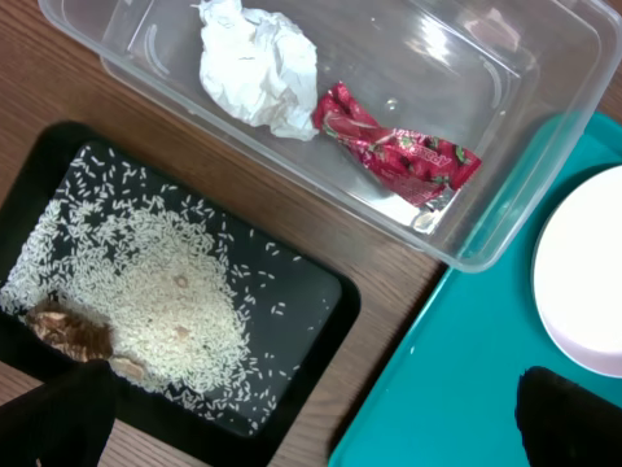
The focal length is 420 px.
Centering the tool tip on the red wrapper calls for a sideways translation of 0.073 meters to the right.
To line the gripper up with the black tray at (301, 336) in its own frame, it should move 0.016 meters to the left and 0.168 meters down.
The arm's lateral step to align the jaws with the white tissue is 0.044 meters to the left.
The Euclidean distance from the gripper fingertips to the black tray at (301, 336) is 0.276 meters.
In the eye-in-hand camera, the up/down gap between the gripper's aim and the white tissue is 0.048 meters up.
